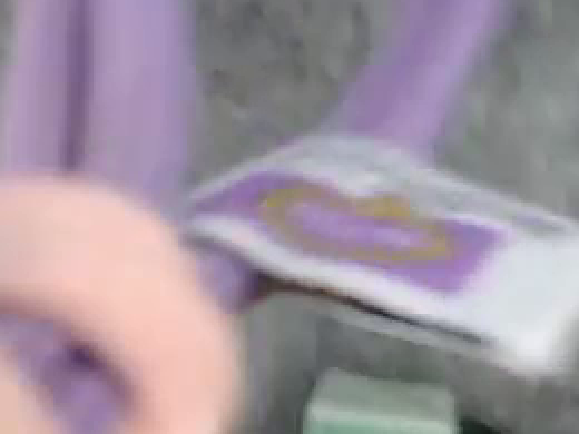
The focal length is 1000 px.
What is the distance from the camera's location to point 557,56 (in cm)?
10.9

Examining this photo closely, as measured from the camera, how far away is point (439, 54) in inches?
4.40

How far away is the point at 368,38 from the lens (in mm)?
114

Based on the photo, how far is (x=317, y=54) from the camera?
0.12 metres

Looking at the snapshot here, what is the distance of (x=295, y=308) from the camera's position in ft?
0.38

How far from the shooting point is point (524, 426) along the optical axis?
0.378ft

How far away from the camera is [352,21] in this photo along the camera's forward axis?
114 millimetres
